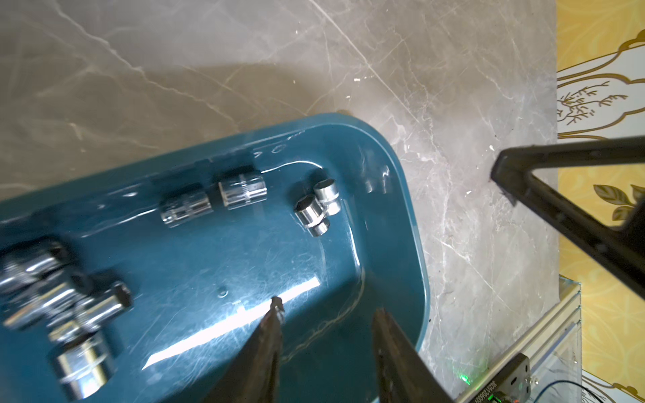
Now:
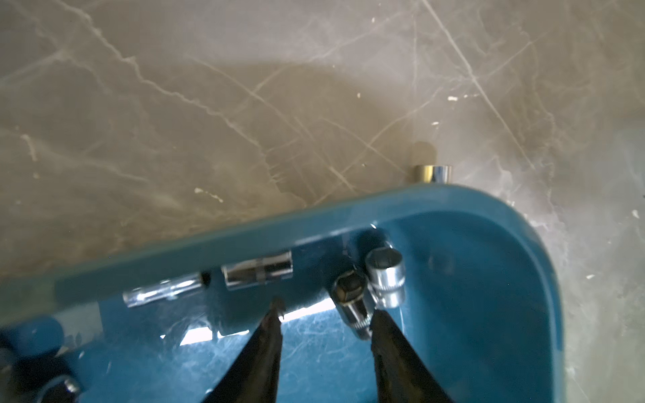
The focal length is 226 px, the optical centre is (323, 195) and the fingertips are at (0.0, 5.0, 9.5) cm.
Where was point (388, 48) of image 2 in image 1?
[309, 49]
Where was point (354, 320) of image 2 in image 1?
[310, 221]
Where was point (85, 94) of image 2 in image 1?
[110, 93]
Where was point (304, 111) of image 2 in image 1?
[259, 94]
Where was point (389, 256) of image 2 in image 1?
[328, 181]
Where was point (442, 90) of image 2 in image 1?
[349, 74]
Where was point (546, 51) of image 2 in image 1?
[414, 45]
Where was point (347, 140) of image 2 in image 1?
[291, 112]
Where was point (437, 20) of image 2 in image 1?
[339, 30]
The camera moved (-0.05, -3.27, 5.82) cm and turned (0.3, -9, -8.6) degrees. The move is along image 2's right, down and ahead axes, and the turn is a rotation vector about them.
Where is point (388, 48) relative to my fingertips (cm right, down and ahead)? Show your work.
Same point in image 1: (309, 49)
Lens distortion: small, but non-square pixels can throw off triangulation
Estimated depth ≈ 11.1 cm
Right of the camera ≈ 3.2 cm
Down from the camera ≈ -6.8 cm
Offset = (right, down, depth) - fingertips = (3.2, -6.8, 11.1) - (0.0, 5.0, 9.5) = (3.2, -11.8, 1.6) cm
If I closed now, would that point be between the fingertips? no
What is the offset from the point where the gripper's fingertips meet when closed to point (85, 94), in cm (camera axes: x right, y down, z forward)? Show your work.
Same point in image 1: (110, 93)
Lens distortion: small
Corrected for the turn = (110, 93) rotated by (-0.3, 9, 8.6) degrees = (184, 81)
Shift in x = 184 - 85 = 99 px
Pixels from centre = 184 - 323 = -139 px
Depth = (focal length × move right - pixels from centre × move ahead) / shift = (226 × (-0.05) - (-139) × 5.82) / 99 = (-11.3 - (-808.98)) / 99 = 797.68 / 99 = 8.1 cm
Right of the camera ≈ -8.5 cm
Down from the camera ≈ -3.4 cm
Offset = (right, down, depth) - fingertips = (-8.5, -3.4, 8.1) - (0.0, 5.0, 9.5) = (-8.5, -8.4, -1.4) cm
If I closed now, would that point be between the fingertips? no
